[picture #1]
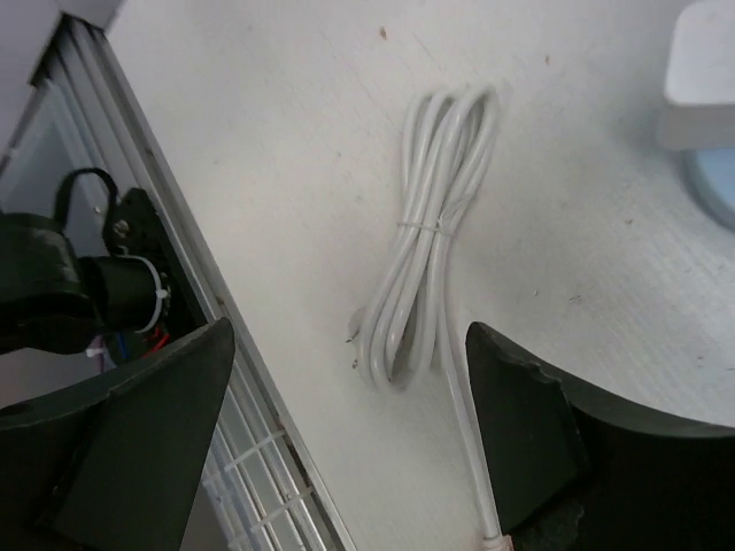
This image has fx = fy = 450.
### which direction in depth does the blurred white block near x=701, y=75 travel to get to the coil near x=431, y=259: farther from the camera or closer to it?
farther

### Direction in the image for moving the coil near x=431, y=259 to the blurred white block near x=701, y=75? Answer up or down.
up

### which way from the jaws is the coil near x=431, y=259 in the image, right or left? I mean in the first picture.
right

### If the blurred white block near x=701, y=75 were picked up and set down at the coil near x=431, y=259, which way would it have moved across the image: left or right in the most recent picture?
left

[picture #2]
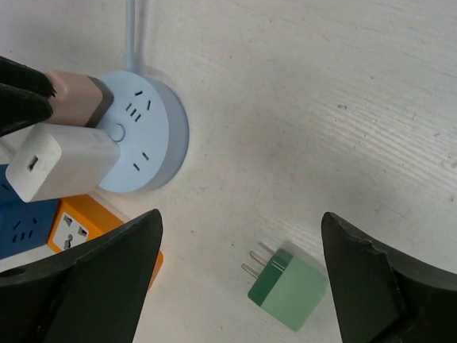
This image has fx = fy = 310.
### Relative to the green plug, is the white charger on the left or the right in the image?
left

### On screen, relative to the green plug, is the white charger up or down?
up

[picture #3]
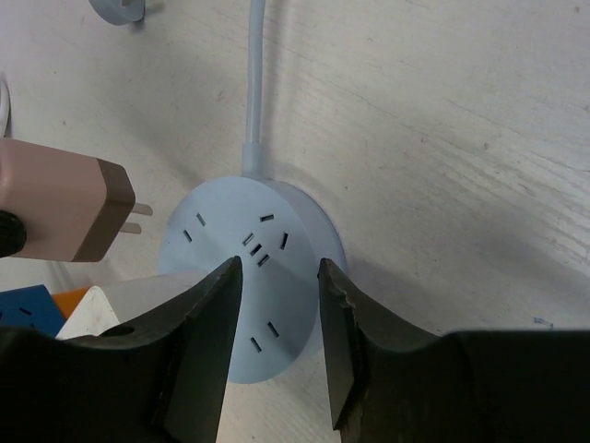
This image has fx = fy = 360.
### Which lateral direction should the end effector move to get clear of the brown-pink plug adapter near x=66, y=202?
right

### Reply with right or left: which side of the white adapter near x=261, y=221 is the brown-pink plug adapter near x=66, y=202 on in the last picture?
left

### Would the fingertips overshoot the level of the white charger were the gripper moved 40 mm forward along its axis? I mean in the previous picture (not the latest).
No.

